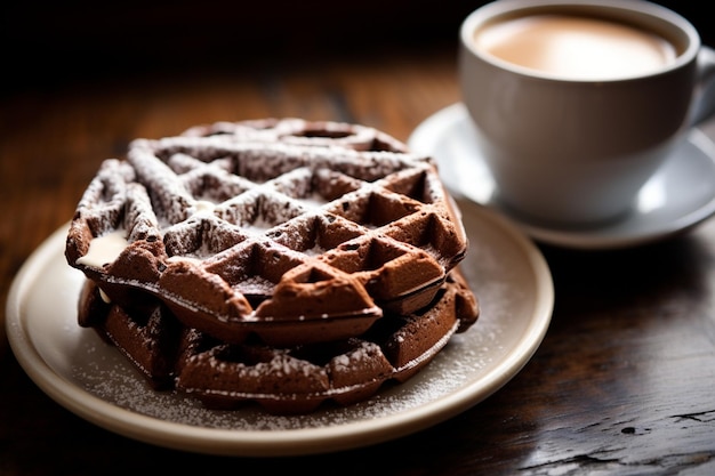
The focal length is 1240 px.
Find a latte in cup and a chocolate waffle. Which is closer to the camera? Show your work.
Latte in cup: at (575, 46), depth ≈ 50.5 cm
Chocolate waffle: at (264, 245), depth ≈ 39.8 cm
Comparison: 39.8 < 50.5
Answer: chocolate waffle
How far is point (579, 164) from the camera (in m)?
0.480
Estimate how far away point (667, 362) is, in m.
0.430
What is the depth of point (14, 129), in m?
0.608
